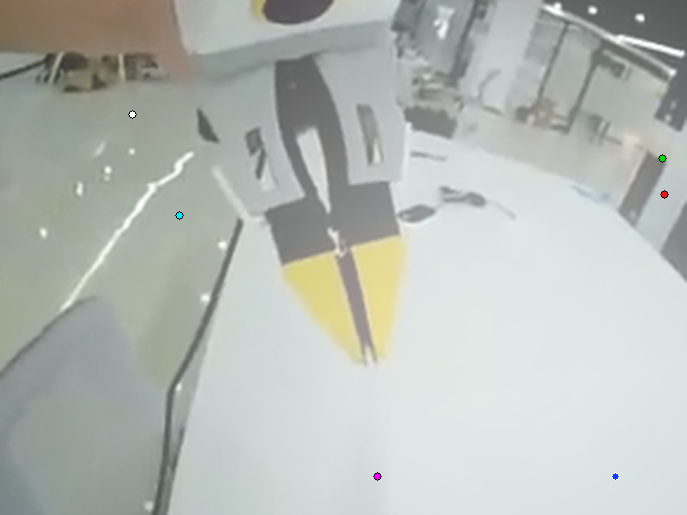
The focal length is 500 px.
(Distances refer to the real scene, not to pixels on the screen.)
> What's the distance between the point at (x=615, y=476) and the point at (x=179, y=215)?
~2998 mm
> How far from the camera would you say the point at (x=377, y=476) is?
The depth is 432 mm.
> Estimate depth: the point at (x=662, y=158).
About 2963 mm.
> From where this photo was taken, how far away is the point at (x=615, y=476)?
Around 489 mm.
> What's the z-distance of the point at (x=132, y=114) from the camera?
I'd estimate 4791 mm.
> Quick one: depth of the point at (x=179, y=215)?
Somewhere near 3096 mm.
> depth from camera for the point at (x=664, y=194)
Roughly 2816 mm.
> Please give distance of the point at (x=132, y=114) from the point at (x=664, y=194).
4828 mm
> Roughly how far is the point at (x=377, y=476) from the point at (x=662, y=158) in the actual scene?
Approximately 3478 mm.
